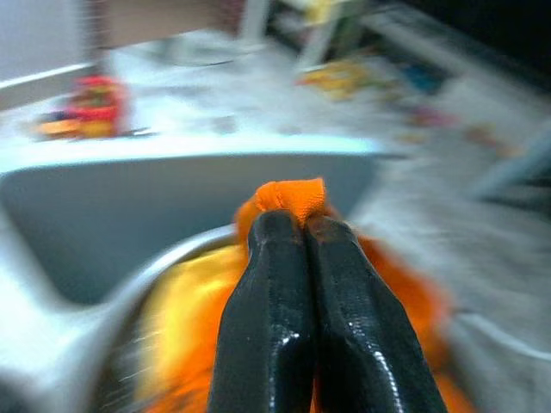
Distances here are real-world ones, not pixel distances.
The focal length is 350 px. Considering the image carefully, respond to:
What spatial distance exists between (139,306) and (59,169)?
0.392ft

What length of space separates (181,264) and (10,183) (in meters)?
0.136

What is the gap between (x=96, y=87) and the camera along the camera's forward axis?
102.2 cm

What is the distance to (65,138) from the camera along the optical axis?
1.001 m

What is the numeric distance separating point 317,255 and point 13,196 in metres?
0.275

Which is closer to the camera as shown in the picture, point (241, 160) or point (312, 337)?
point (312, 337)

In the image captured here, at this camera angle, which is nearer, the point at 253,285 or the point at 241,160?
the point at 253,285

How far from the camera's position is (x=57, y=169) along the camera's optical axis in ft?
0.843

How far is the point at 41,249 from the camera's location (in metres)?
0.294

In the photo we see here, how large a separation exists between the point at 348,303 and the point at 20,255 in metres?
0.326

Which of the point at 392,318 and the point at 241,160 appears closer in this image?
the point at 392,318

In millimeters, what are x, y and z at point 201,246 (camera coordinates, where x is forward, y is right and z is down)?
(294, -67, 33)

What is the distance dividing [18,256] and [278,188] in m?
0.290

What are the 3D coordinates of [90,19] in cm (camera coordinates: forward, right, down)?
(107.5, -59.4, -59.4)

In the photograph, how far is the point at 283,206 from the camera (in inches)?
3.90

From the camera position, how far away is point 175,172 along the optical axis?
299 millimetres

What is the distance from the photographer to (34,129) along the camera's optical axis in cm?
98.6

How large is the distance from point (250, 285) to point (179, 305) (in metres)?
0.187

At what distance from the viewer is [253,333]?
5.7 centimetres

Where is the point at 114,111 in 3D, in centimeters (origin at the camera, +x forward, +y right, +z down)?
(100.9, -48.6, -28.4)

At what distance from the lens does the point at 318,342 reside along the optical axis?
0.061 meters
